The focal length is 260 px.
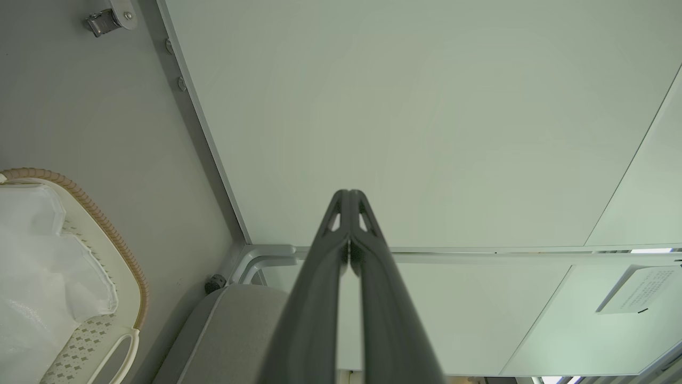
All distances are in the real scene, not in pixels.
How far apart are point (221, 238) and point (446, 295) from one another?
879 millimetres

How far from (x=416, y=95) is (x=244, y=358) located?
703 mm

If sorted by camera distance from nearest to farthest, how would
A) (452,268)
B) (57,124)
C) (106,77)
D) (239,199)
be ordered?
(57,124), (106,77), (239,199), (452,268)

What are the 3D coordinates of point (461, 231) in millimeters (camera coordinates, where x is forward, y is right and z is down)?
(836, 388, 159)

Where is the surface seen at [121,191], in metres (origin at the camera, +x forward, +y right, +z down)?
(0.522, -0.456, 0.019)

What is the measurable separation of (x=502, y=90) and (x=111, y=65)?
825 millimetres

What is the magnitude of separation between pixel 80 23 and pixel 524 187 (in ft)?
3.47

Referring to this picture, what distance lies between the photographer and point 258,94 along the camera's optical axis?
0.63m

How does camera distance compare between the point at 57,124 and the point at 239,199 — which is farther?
the point at 239,199

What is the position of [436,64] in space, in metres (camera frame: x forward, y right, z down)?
(0.561, 0.205, -0.256)

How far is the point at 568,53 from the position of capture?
0.52m

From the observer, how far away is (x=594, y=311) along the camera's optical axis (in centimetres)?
100.4

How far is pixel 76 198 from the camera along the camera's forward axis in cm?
31.3

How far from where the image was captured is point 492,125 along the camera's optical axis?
62.2cm

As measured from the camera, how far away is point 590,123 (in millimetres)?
594

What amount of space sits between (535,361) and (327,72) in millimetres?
1722

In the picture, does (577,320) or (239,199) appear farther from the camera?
(577,320)

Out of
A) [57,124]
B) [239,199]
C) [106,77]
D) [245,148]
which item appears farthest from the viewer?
[239,199]

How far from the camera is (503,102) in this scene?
589 millimetres

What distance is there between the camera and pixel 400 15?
0.52 metres

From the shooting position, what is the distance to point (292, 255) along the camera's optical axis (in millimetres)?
966

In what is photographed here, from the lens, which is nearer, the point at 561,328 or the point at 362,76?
the point at 362,76

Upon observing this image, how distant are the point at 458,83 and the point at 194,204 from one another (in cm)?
77.0
